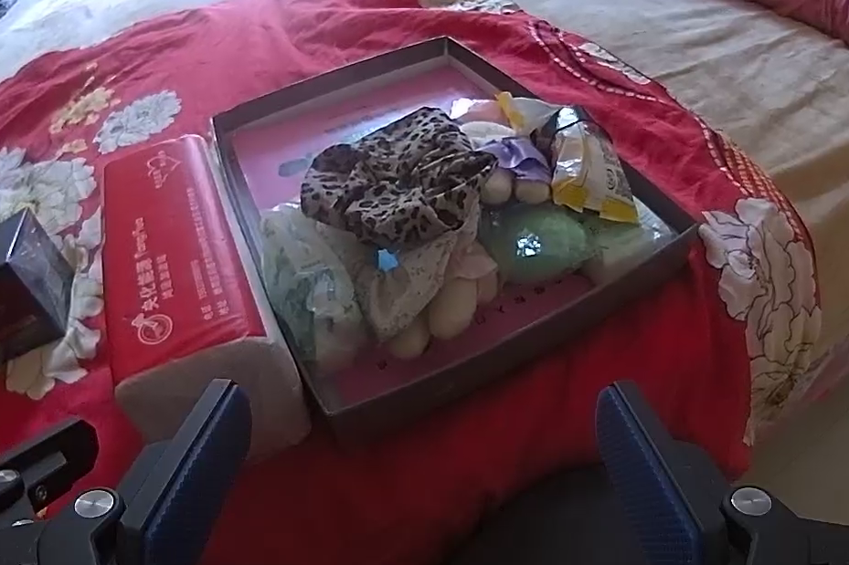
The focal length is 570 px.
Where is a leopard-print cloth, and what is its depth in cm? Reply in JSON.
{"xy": [411, 162], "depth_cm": 28.6}
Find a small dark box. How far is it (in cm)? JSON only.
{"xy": [10, 282], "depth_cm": 29.7}
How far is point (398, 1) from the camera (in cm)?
63.3
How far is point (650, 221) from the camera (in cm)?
30.5
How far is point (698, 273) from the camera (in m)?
0.31
